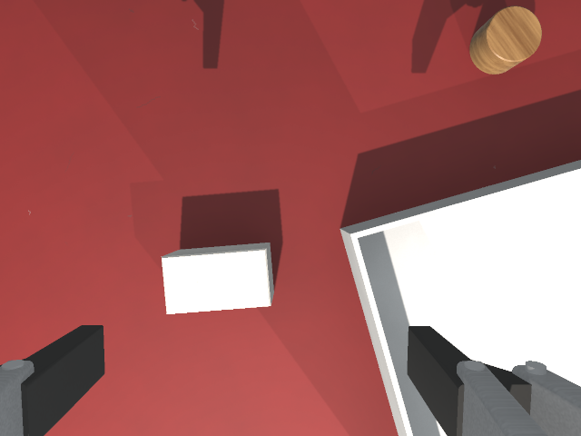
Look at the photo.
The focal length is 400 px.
<question>Depth of the block located at [218, 278] from the viewer (centimeters)? A rough figure will do.</question>
<answer>23 cm.</answer>
<question>Depth of the point at [481, 278] from the viewer (centimeters)? A rough figure will do.</question>
<answer>26 cm.</answer>
<question>Depth of the cylinder located at [506, 40] from the viewer (centimeters)? A rough figure will do.</question>
<answer>24 cm.</answer>
